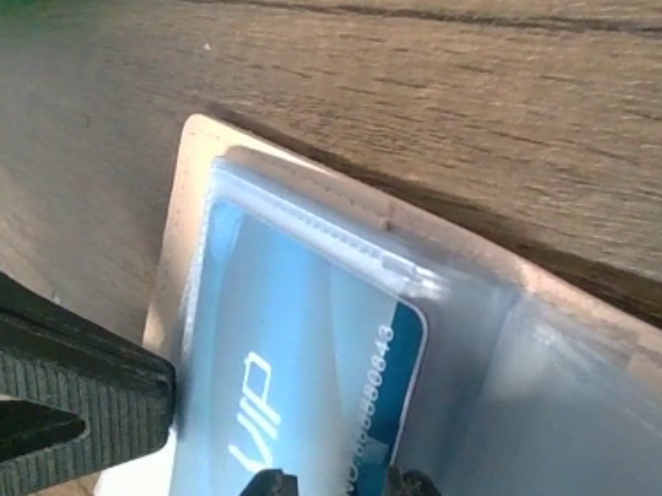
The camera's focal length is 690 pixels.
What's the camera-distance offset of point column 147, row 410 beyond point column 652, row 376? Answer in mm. 54 mm
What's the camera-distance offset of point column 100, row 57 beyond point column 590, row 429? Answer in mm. 99 mm
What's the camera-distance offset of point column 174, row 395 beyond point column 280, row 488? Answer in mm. 51 mm
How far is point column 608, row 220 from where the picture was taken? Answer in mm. 85 mm
